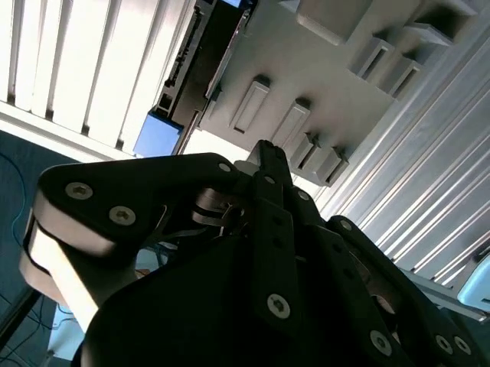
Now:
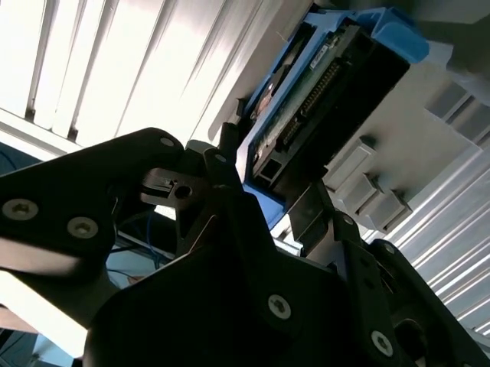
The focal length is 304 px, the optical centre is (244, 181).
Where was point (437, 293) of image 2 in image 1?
[394, 246]
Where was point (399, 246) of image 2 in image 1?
[350, 202]
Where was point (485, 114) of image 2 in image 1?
[397, 70]
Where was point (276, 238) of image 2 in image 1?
hidden
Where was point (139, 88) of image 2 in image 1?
[102, 69]
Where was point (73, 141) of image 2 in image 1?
[51, 120]
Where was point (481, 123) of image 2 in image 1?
[394, 78]
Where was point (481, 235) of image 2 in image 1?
[423, 187]
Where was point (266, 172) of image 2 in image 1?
[165, 103]
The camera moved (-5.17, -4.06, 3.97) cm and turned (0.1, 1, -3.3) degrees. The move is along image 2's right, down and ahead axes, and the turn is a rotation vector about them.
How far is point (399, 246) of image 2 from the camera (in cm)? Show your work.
Same point in image 1: (350, 202)
Lens distortion: small
Corrected for the turn = (350, 202) rotated by (-0.1, -1, 3.3) degrees = (343, 208)
Disparity in x = 343 − 399 = -56 px
Pixels from centre = 343 − 244 = 99 px
Depth = (focal length × move right − pixels from centre × move ahead) ÷ disparity = (304 × (-5.17) − 99 × 3.97) ÷ (-56) = (-1571.68 − 393.03) ÷ (-56) = -1964.71 ÷ (-56) = 35.1 cm
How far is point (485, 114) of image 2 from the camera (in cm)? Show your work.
Same point in image 1: (397, 70)
Lens distortion: small
Corrected for the turn = (397, 70) rotated by (-0.1, -1, 3.3) degrees = (396, 80)
Disparity in x = 396 − 485 = -89 px
Pixels from centre = 396 − 244 = 152 px
Depth = (focal length × move right − pixels from centre × move ahead) ÷ disparity = (304 × (-5.17) − 152 × 3.97) ÷ (-89) = (-1571.68 − 603.44) ÷ (-89) = -2175.12 ÷ (-89) = 24.4 cm
